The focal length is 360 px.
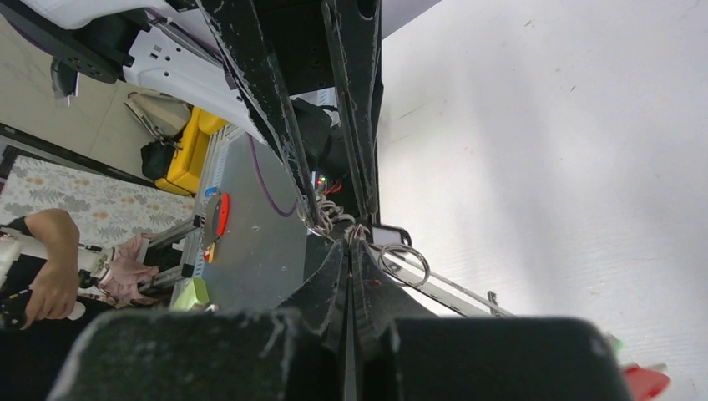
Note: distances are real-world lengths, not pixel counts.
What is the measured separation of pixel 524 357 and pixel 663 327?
0.350 m

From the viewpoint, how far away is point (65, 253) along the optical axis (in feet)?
2.759

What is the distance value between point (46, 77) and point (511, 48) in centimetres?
275.1

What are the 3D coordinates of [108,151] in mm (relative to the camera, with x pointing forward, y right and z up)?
(2345, -1612, 341)

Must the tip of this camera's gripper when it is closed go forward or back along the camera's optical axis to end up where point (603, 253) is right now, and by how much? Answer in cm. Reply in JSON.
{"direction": "forward", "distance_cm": 17.6}

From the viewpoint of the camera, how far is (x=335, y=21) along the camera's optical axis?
0.137m

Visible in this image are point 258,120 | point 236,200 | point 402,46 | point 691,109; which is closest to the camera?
point 258,120

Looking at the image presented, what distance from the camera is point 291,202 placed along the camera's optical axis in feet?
2.200

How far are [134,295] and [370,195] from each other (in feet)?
3.297

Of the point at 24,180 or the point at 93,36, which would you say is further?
the point at 24,180

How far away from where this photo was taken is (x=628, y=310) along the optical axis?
0.299 m

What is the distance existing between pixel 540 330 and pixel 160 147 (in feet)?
9.049

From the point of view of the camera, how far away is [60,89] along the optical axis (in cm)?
64.4

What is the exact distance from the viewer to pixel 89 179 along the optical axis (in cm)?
220.1

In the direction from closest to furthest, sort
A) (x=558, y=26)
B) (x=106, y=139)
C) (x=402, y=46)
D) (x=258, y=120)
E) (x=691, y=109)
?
(x=258, y=120) → (x=691, y=109) → (x=558, y=26) → (x=402, y=46) → (x=106, y=139)

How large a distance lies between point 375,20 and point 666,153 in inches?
13.11

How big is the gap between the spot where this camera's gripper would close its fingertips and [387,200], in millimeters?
375

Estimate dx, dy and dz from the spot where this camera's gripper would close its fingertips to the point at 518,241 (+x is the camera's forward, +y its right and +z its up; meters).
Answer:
(0.229, 0.174, -0.022)

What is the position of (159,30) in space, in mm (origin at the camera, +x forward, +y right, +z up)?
(421, -231, 204)

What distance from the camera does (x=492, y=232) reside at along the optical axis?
15.78 inches

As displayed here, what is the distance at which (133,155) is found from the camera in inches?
95.98

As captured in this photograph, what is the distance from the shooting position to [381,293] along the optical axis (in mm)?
89

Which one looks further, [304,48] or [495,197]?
[495,197]

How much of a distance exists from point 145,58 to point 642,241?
1.777 ft

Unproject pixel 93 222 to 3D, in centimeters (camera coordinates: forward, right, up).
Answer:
(213.7, -156.5, -11.4)

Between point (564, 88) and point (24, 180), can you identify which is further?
point (24, 180)

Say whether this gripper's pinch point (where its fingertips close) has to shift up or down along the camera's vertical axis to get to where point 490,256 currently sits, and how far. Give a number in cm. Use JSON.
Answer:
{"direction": "down", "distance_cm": 3.9}
